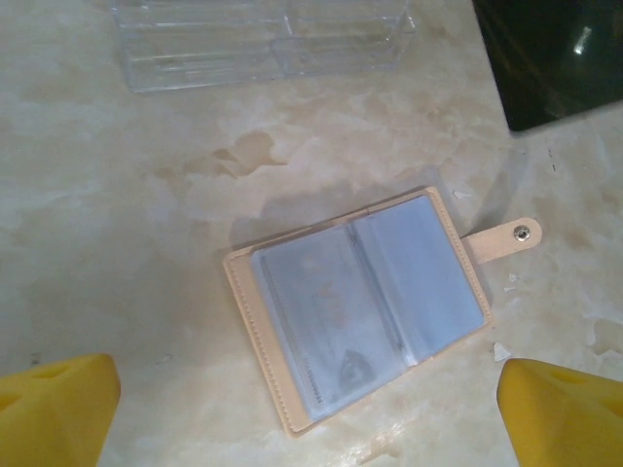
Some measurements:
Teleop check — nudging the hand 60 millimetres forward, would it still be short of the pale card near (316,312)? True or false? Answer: True.
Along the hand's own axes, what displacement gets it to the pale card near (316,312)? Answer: Right 5 millimetres / down 62 millimetres / forward 107 millimetres.
